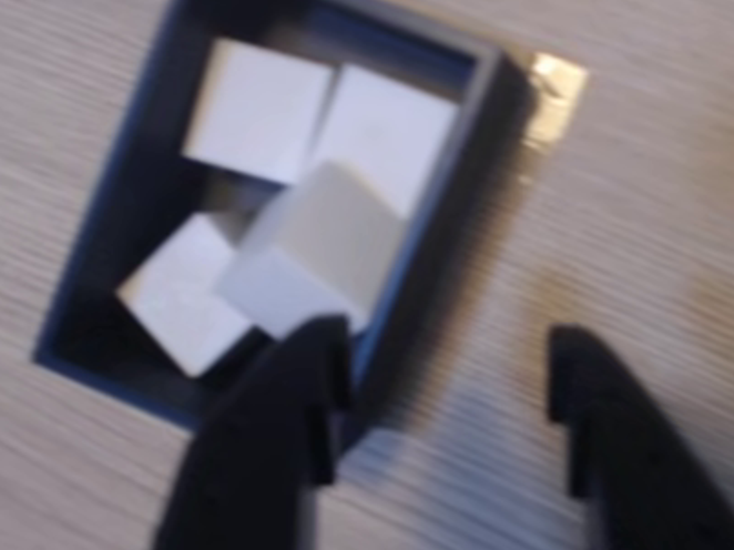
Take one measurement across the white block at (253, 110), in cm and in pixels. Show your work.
True size ≈ 3.4 cm
Edges: (198, 95), (316, 128)
Size in pixels = √((316 - 198)² + (128 - 95)²) = 123 px
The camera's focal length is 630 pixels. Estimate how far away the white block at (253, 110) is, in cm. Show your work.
Depth = focal length · true size / size in pixels = 630 · 3.4 / 123 = 17.4 cm
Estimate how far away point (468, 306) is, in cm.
17.9
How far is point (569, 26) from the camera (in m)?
0.17
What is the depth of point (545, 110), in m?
0.17
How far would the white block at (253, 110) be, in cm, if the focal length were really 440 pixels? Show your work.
Depth = focal length · true size / size in pixels = 440 · 3.4 / 123 = 12.2 cm
